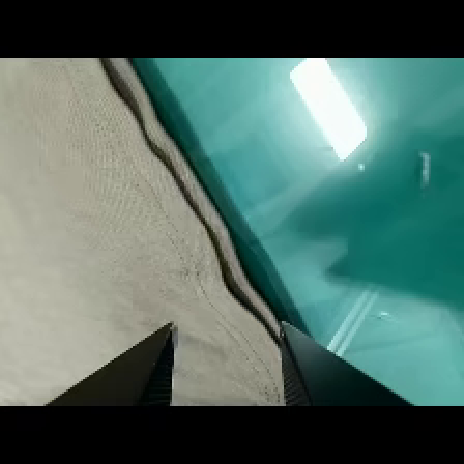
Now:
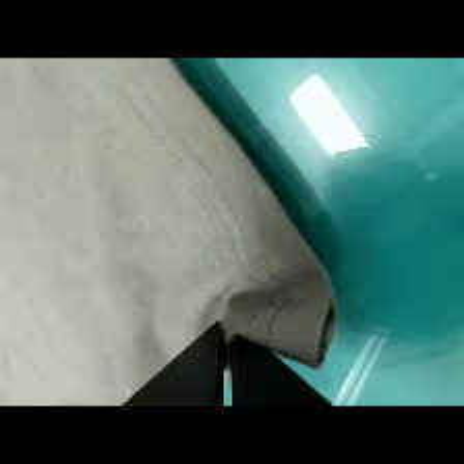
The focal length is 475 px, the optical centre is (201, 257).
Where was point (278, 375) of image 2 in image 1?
on the gripper
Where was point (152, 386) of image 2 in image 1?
on the gripper
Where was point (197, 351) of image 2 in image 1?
on the gripper
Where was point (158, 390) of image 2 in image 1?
on the gripper
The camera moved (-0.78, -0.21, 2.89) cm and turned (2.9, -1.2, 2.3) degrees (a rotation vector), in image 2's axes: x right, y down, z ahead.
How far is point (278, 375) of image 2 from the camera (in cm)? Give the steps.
Same point in image 1: it moves with the camera, so can't triangulate
Depth by eye ≈ 14.1 cm
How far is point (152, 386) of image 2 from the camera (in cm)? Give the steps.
Same point in image 1: it moves with the camera, so can't triangulate
Depth by eye ≈ 13.7 cm
